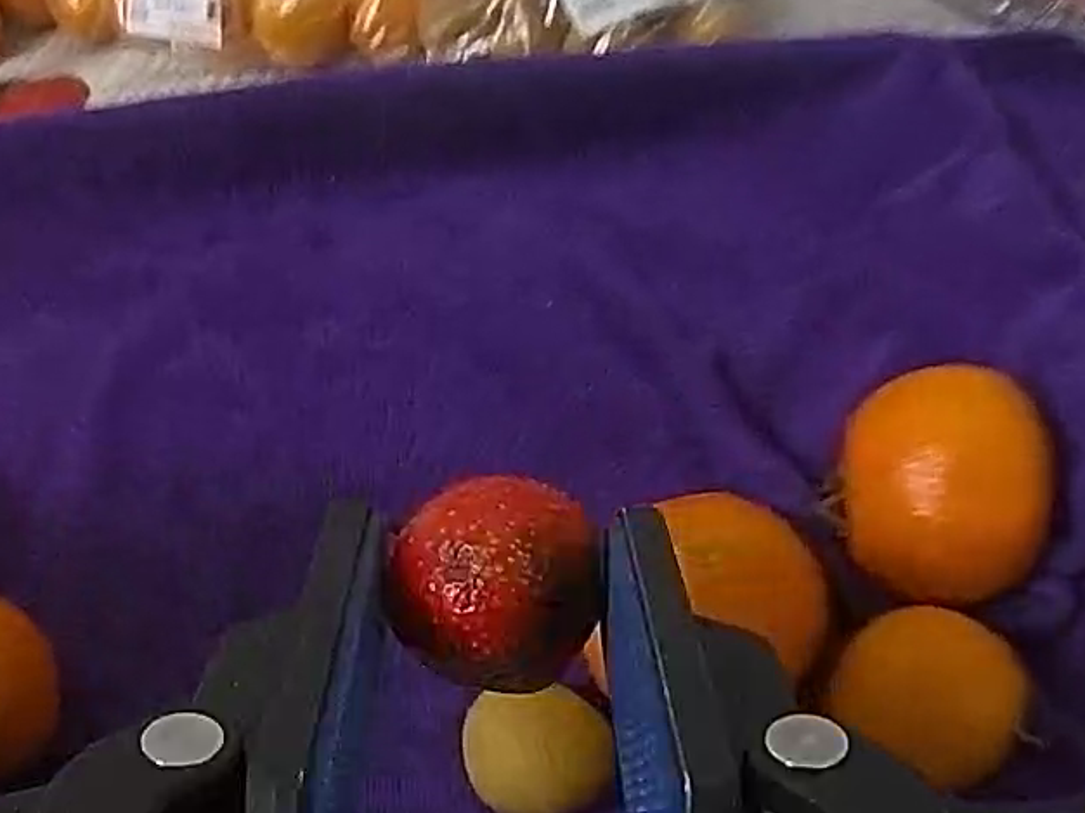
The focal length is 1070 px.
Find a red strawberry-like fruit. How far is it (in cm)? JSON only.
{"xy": [496, 560], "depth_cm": 10.9}
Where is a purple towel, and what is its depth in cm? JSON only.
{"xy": [141, 333], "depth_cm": 26.4}
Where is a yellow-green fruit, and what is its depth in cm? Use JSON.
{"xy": [536, 749], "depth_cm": 15.5}
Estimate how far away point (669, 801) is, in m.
0.07
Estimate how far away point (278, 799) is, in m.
0.07
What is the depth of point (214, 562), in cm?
21.1
